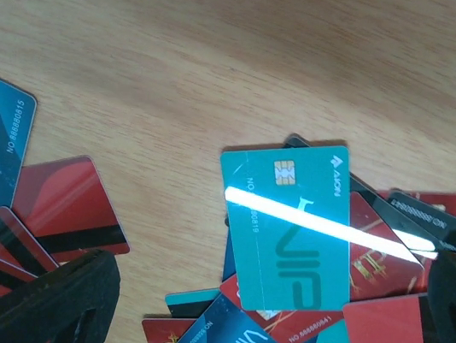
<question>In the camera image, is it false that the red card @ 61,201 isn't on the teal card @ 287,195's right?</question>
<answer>no</answer>
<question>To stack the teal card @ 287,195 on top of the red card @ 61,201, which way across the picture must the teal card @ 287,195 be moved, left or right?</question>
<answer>left</answer>
